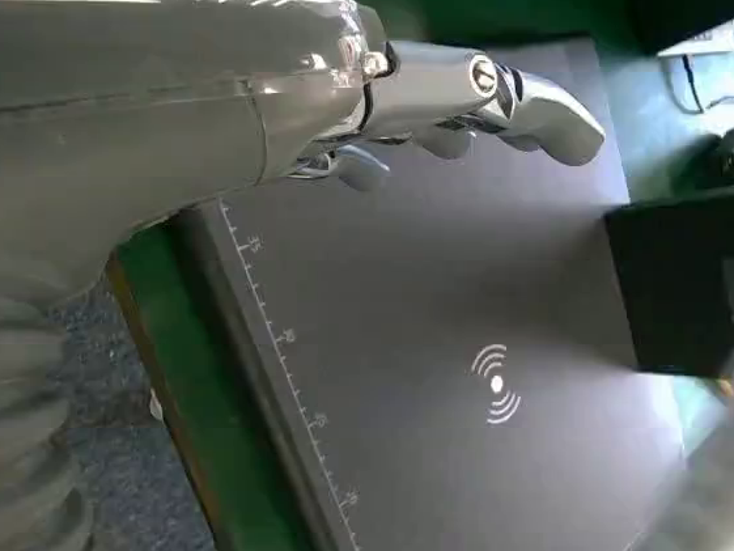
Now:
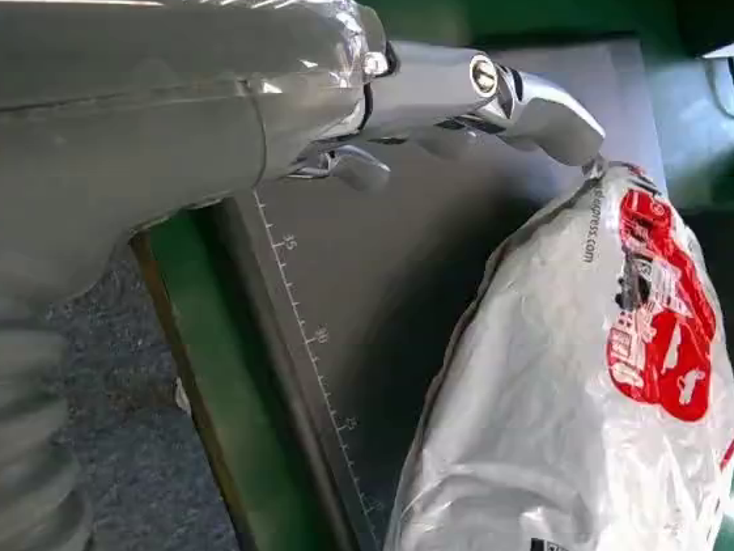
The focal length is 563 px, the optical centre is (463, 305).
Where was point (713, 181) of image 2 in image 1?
[672, 174]
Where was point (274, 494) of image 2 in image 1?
[248, 492]
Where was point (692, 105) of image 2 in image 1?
[650, 101]
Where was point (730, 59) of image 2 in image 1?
[685, 56]
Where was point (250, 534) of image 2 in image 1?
[226, 533]
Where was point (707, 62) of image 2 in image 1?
[662, 60]
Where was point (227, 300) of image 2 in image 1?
[194, 304]
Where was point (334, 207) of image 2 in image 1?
[297, 209]
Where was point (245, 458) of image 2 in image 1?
[218, 459]
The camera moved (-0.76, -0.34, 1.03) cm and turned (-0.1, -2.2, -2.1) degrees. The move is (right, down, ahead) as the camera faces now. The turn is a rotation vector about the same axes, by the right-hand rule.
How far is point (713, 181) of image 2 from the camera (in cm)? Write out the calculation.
In image 1: (672, 174)
Lens distortion: small
With the camera's turn undone = (672, 174) rotated by (0.1, 2.2, 2.1) degrees = (702, 179)
Shift in x = 702 − 713 = -11 px
Pixels from centre = 702 − 463 = 239 px
Depth = (focal length × move right − pixels from centre × move ahead) / shift = (563 × (-0.76) − 239 × 1.03) / (-11) = (-427.88 − 246.17) / (-11) = -674.05 / (-11) = 61.3 cm
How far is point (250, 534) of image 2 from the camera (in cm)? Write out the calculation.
In image 1: (226, 533)
Lens distortion: small
With the camera's turn undone = (226, 533) rotated by (0.1, 2.2, 2.1) degrees = (243, 520)
Shift in y = 520 − 534 = -14 px
Pixels from centre = 520 − 305 = 215 px
Depth = (focal length × move down − pixels from centre × move ahead) / shift = (563 × (-0.34) − 215 × 1.03) / (-14) = (-191.42 − 221.45) / (-14) = -412.87 / (-14) = 29.5 cm
